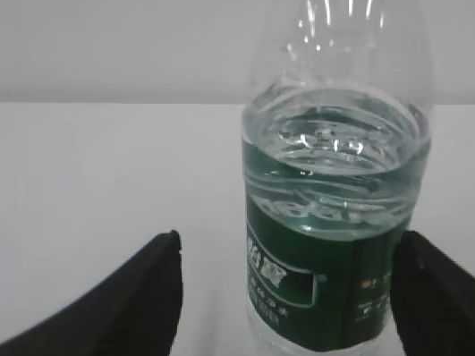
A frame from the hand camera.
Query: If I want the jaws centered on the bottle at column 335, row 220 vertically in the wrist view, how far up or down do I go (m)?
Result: 0.004 m up in the wrist view.
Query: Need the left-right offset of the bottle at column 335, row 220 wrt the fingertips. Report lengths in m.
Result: My estimate is 0.015 m to the right.
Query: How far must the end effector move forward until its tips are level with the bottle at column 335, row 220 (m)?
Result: Approx. 0.009 m.
